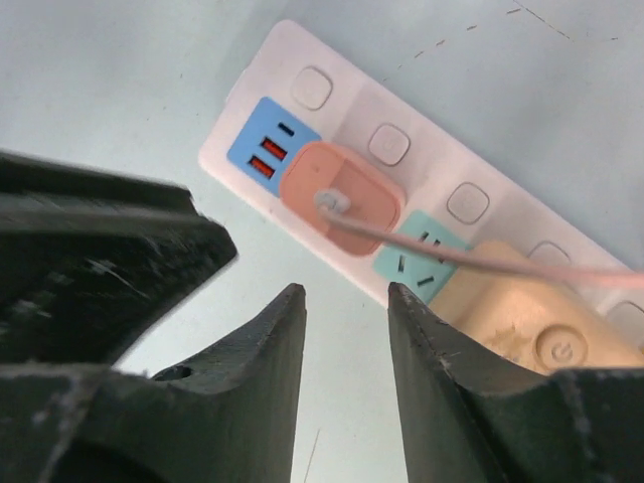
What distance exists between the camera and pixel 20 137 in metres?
0.26

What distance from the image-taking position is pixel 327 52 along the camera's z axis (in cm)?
18.7

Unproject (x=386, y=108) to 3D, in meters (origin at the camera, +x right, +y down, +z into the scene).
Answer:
(0.028, -0.057, 0.185)

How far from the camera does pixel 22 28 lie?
0.25m

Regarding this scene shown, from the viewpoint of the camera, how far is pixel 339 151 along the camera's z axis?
15.0 cm

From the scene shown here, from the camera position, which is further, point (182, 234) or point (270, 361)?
point (182, 234)

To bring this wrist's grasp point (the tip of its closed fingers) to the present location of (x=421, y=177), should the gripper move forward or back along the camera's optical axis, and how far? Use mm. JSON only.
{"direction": "forward", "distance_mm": 36}

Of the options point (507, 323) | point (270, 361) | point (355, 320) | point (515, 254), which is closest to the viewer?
point (270, 361)

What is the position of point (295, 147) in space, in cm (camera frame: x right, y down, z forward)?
(-1.2, -4.2, 19.6)

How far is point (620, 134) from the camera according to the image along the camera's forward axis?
0.19 metres

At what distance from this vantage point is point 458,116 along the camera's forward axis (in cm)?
20.6

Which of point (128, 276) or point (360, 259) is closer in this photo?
point (128, 276)

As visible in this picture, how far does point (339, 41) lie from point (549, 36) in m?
0.10

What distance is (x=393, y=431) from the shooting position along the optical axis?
0.24 meters

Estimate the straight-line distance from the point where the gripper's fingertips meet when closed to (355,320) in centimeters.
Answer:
8.7

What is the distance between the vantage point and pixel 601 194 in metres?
0.20

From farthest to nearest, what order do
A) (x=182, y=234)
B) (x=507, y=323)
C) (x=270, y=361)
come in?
1. (x=507, y=323)
2. (x=182, y=234)
3. (x=270, y=361)

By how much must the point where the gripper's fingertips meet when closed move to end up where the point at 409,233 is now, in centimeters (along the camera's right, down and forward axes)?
(3.0, -2.1, 4.0)

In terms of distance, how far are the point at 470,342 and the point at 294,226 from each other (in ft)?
0.40

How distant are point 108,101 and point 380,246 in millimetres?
174

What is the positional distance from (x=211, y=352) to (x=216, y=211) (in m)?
0.16

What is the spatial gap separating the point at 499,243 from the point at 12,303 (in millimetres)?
164

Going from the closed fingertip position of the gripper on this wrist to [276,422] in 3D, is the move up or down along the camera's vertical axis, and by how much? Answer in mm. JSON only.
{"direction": "down", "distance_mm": 18}

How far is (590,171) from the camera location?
0.20 m

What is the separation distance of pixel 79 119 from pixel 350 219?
19.0 centimetres

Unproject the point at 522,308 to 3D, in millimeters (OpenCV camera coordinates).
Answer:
(60, 20, 126)
